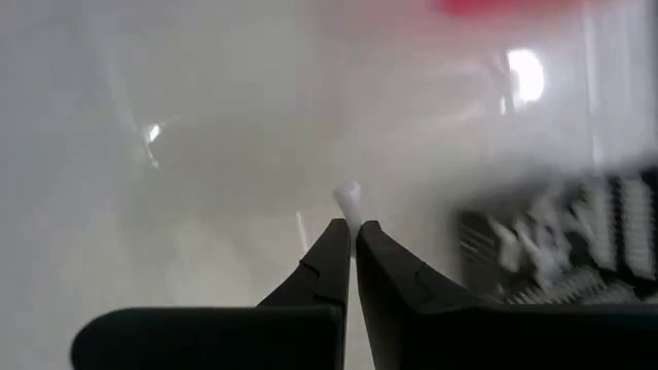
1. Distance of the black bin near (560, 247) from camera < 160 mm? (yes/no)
no
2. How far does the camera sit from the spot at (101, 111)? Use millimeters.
175 mm from the camera.
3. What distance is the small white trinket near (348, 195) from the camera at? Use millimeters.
The camera is 222 mm from the small white trinket near (348, 195).
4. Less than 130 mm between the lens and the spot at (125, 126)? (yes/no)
no
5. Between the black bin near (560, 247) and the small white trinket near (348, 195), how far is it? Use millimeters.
Approximately 198 mm.
